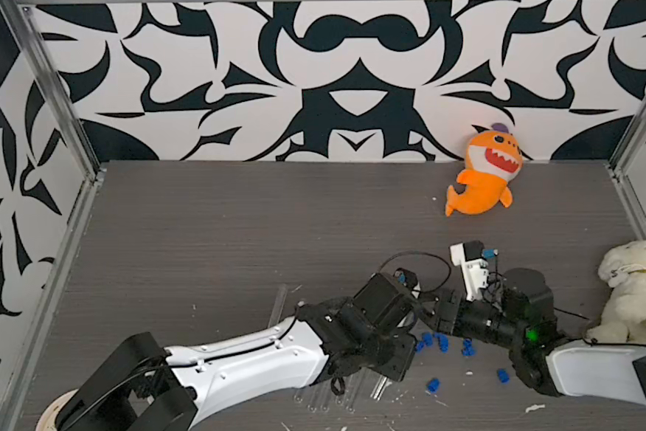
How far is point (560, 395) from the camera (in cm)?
69.2
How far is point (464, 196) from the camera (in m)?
1.141
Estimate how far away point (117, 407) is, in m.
0.488
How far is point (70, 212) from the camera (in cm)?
122.1
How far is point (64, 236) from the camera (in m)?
1.185
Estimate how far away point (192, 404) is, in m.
0.458
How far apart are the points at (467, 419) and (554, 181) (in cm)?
61.2
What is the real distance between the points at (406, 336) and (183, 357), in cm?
36.0
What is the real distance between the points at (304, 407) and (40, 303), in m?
0.567
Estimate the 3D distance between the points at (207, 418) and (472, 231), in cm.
75.7
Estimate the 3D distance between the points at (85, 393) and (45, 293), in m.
0.700
